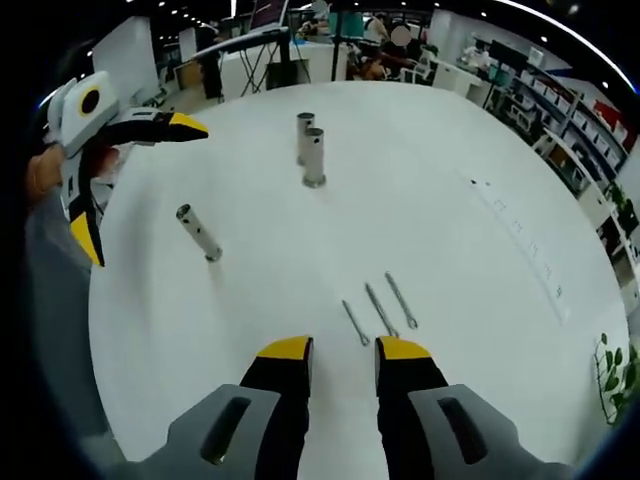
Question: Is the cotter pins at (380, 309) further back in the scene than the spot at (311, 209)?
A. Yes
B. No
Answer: B. No

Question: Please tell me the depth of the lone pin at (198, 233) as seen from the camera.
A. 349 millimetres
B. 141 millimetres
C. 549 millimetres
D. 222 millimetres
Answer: B. 141 millimetres

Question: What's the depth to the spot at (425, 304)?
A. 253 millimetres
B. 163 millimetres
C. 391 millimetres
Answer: B. 163 millimetres

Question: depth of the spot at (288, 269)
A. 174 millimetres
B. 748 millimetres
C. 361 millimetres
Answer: A. 174 millimetres

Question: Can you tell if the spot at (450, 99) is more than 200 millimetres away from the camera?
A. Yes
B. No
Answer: A. Yes

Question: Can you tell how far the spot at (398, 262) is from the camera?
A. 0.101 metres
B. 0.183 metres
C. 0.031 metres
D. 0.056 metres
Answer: B. 0.183 metres

